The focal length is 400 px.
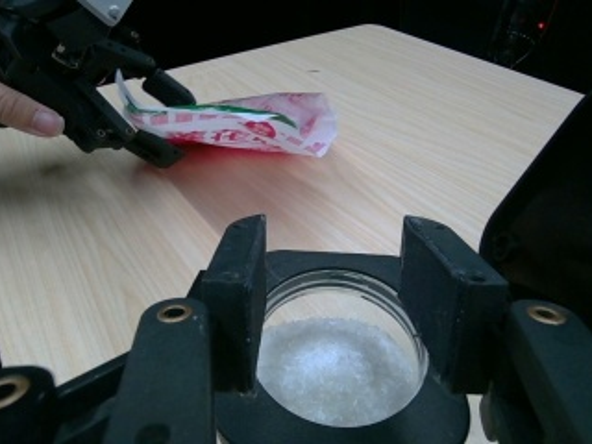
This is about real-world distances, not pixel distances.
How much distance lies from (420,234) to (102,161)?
32.7 cm

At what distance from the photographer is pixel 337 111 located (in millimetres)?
421

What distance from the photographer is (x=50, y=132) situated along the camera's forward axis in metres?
0.251

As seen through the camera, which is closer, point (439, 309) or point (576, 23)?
point (439, 309)

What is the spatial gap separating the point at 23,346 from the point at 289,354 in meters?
0.160

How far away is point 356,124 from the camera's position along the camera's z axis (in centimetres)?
40.1

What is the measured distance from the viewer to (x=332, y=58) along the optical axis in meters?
0.541

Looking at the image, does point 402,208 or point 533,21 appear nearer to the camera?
point 402,208

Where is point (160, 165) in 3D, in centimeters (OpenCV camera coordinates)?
(-10.4, -4.3, 30.9)

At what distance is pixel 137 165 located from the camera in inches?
13.52

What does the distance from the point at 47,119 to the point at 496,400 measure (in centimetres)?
27.4

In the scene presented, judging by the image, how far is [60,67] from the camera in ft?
0.803

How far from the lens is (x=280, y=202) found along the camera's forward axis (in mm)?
309

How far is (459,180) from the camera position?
0.334 metres

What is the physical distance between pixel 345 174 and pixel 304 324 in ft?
0.651

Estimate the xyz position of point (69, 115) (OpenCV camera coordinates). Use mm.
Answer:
(-144, -68, 256)

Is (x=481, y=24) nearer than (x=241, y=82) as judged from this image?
No

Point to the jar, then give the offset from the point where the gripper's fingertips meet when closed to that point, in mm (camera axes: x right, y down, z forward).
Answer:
(341, 356), offset (7, 43, 36)
